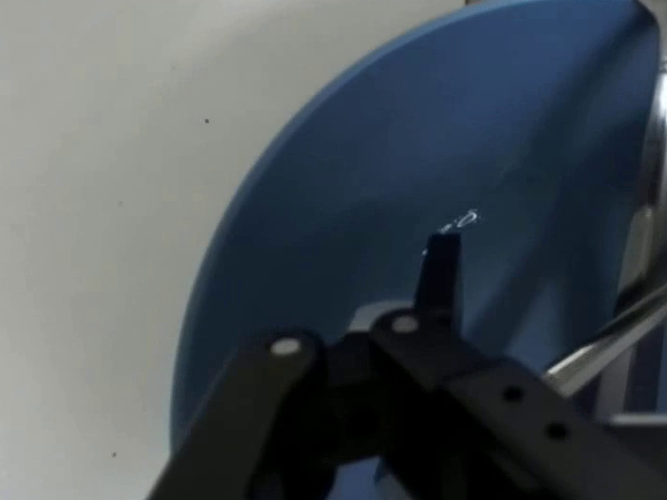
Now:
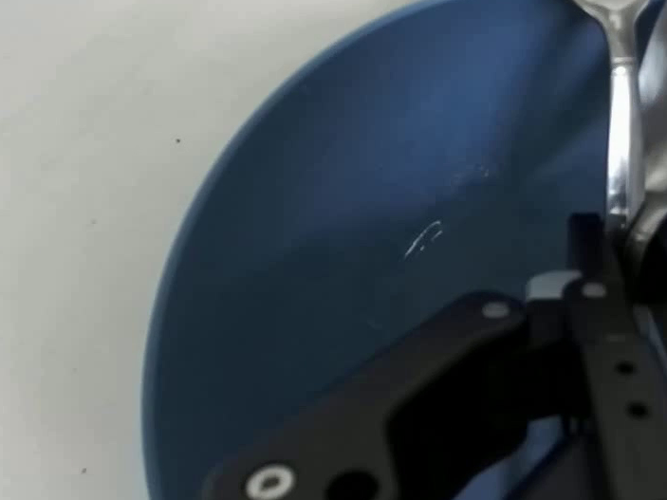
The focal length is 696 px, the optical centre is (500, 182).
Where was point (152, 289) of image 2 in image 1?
[180, 275]
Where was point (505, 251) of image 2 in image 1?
[539, 248]
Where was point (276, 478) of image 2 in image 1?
on the gripper
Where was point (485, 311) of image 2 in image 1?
on the gripper
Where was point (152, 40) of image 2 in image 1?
[177, 12]
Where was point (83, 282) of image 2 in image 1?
[108, 265]
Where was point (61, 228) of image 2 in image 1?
[85, 209]
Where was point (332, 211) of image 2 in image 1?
[373, 209]
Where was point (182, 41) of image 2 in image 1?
[209, 14]
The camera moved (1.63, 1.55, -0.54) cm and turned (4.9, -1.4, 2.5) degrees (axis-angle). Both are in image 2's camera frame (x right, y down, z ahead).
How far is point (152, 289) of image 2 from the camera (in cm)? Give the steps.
Match in image 1: (180, 275)
Lens distortion: small
With the camera's turn undone = (180, 275) rotated by (-4.9, 1.4, -2.5) degrees = (201, 349)
Disparity in y = 349 - 289 = 60 px
Pixels from centre = 349 - 182 = 167 px
Depth = (focal length * move down - pixels from centre * move ahead) / disparity = (696 * 1.55 - 167 * (-0.54)) / 60 = (1078.8 - (-90.18)) / 60 = 1168.98 / 60 = 19.5 cm
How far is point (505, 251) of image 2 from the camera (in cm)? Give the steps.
Match in image 1: (539, 248)
Lens distortion: small
With the camera's turn undone = (539, 248) rotated by (-4.9, 1.4, -2.5) degrees = (561, 307)
Disparity in x = 561 - 505 = 56 px
Pixels from centre = 561 - 500 = 61 px
Depth = (focal length * move right - pixels from centre * move ahead) / disparity = (696 * 1.63 - 61 * (-0.54)) / 56 = (1134.48 - (-32.94)) / 56 = 1167.42 / 56 = 20.8 cm
